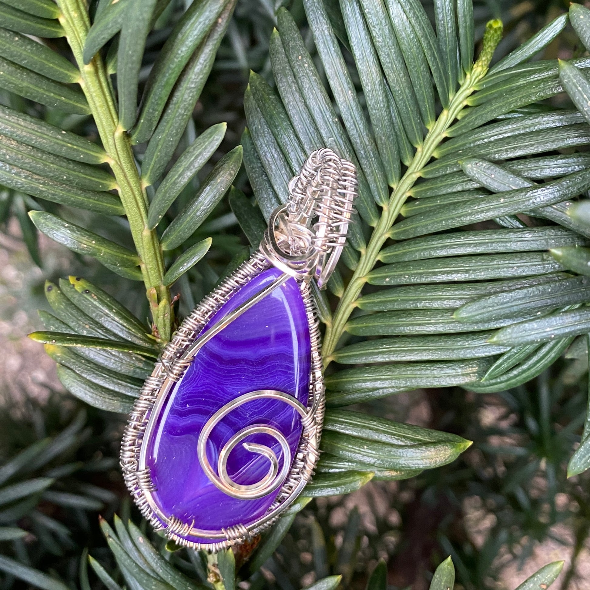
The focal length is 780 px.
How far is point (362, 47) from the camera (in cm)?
12.9
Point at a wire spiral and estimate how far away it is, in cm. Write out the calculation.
Position in the image: (252, 447)
Edges: (226, 493), (277, 392)
Span in the image = √((277 - 226)² + (493 - 392)²) = 113 px
True span ≈ 1.8 cm
Depth = focal length × true span / span in the image = 780 × 1.8 / 113 = 12.4 cm
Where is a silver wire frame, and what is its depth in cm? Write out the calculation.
Position in the image: (158, 397)
Edges: (179, 544), (266, 258)
Span in the image = √((266 - 179)² + (544 - 258)²) = 299 px
True span ≈ 4.8 cm
Depth = focal length × true span / span in the image = 780 × 4.8 / 299 = 12.5 cm
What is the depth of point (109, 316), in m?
0.130
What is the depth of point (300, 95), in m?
0.133
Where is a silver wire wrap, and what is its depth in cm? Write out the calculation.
Position in the image: (297, 258)
Edges: (179, 544), (333, 152)
Span in the image = √((333 - 179)² + (544 - 152)²) = 421 px
True span ≈ 6.7 cm
Depth = focal length × true span / span in the image = 780 × 6.7 / 421 = 12.4 cm
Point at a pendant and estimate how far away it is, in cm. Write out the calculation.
Position in the image: (245, 382)
Edges: (180, 544), (333, 154)
Span in the image = √((333 - 180)² + (544 - 154)²) = 419 px
True span ≈ 6.7 cm
Depth = focal length × true span / span in the image = 780 × 6.7 / 419 = 12.5 cm
